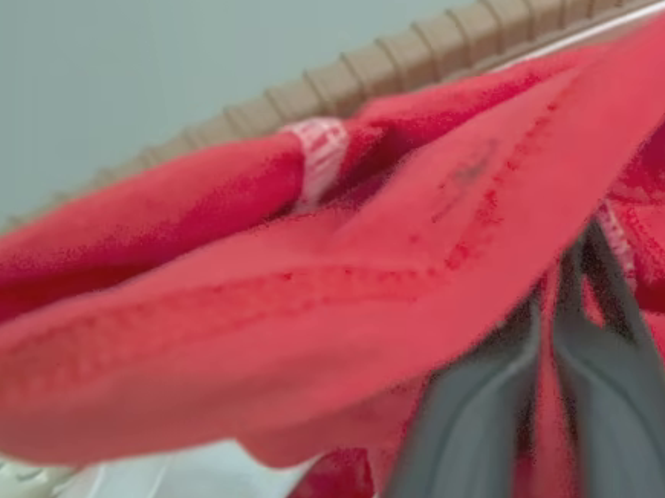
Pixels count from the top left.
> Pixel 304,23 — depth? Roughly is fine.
It's 301 millimetres away.
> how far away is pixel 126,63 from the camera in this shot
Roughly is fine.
Maybe 300 millimetres.
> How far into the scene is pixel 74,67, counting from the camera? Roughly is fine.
Roughly 300 millimetres.
